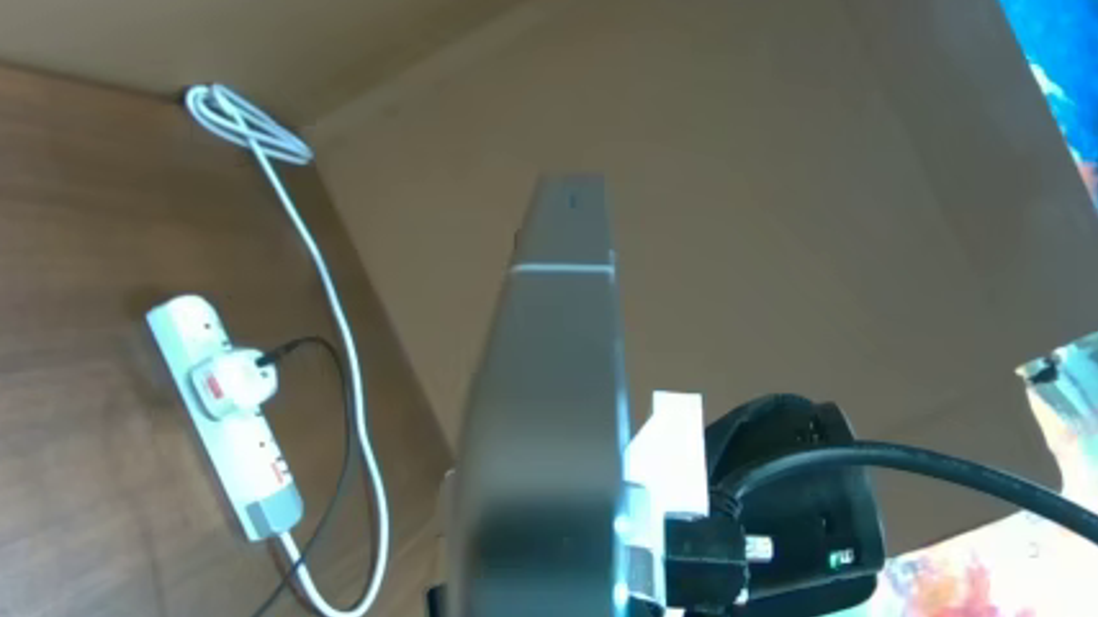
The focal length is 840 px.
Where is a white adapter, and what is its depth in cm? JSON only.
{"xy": [222, 379], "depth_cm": 62.8}
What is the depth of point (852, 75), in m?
0.901
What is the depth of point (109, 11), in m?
0.629
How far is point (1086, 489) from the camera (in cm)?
218.3
